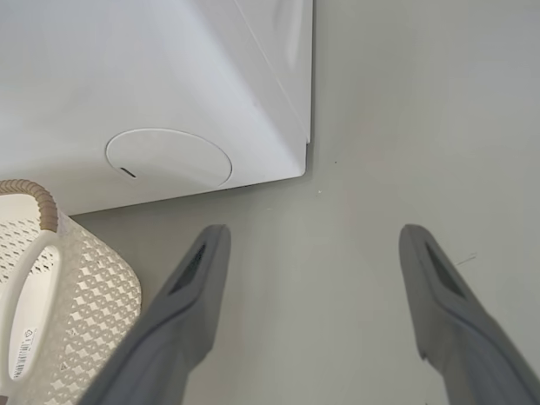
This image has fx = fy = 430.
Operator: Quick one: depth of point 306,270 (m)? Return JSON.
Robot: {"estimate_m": 0.365}
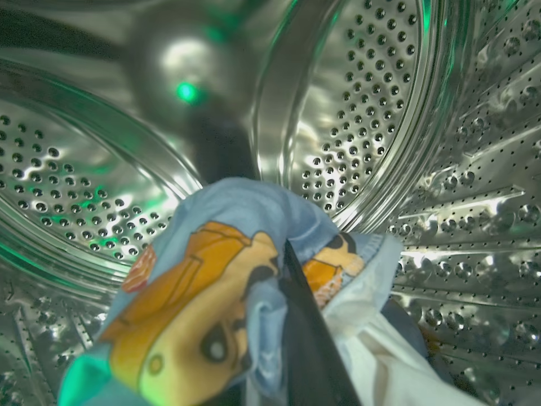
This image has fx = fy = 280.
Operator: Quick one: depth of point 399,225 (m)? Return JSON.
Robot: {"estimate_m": 0.324}
